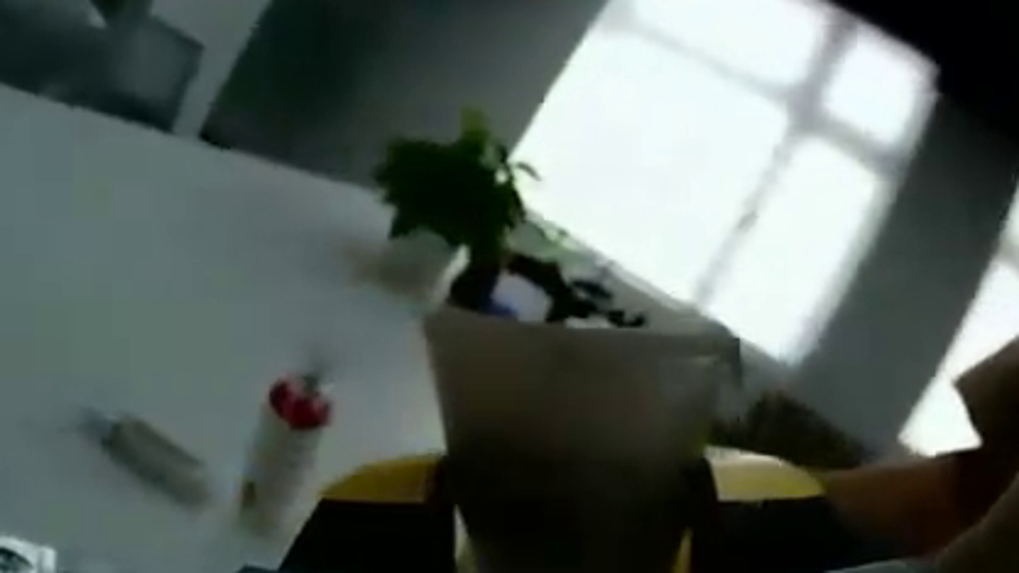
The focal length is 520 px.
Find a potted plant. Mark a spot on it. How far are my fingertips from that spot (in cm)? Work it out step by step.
Where the fingertips would meet: at (545, 436), depth ≈ 12.4 cm
Potted plant: at (451, 194), depth ≈ 105.5 cm
Forward = object depth − fingertip depth = 105.5 − 12.4 = 93.1 cm
Right of the fingertips ≈ -21.0 cm
Down from the fingertips ≈ -13.5 cm
Distance = √(forward² + right² + down²) = √(93.1² + (-21.0)² + (-13.5)²) = 96.4 cm
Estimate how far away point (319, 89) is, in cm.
288.6
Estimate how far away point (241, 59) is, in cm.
304.6
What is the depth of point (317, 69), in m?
2.897
